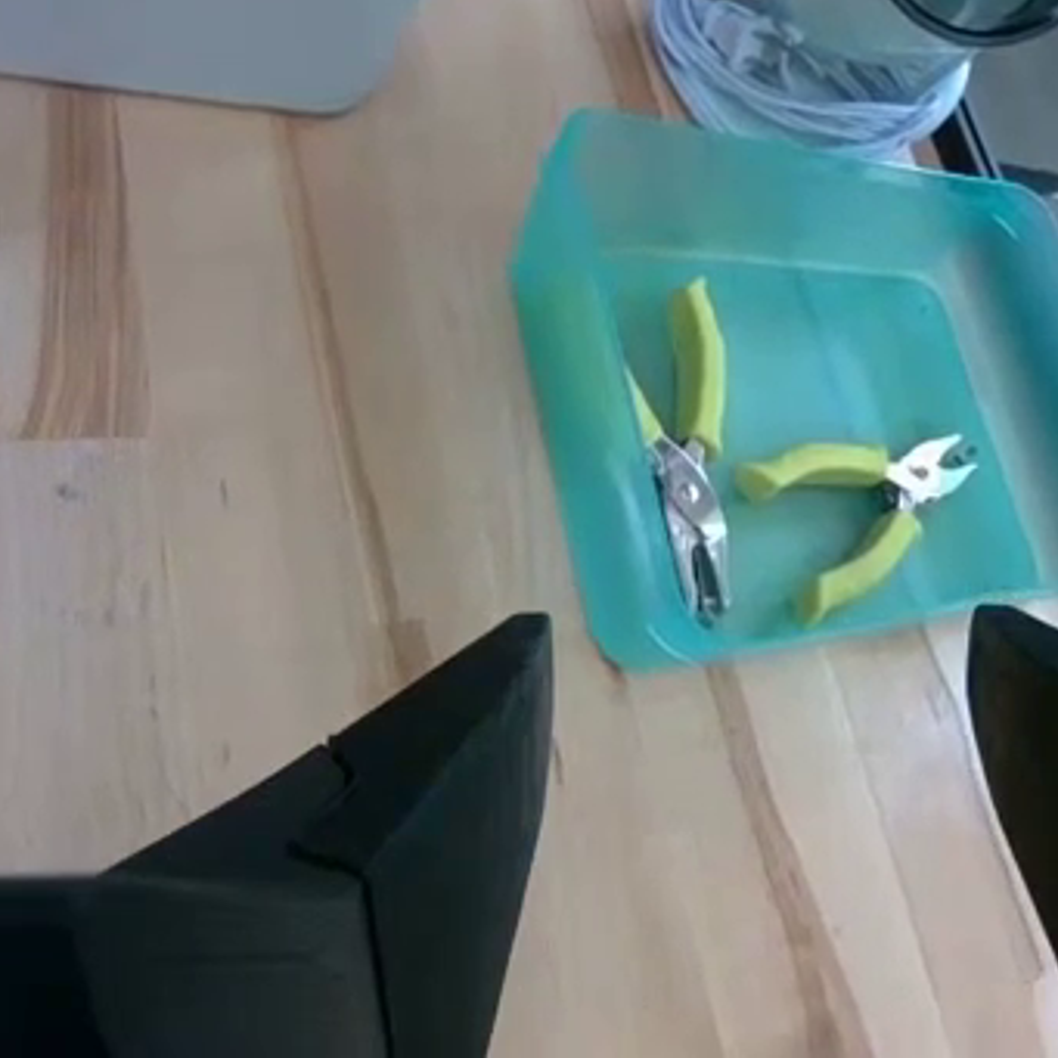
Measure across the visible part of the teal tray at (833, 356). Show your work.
Actual span ≈ 19.5 cm
Endpoints: (790, 143), (888, 629)
Span in pixels = √((888 - 790)² + (629 - 143)²) = 496 px
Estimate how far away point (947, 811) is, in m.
0.388
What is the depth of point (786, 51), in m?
0.456
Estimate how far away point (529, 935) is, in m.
0.292
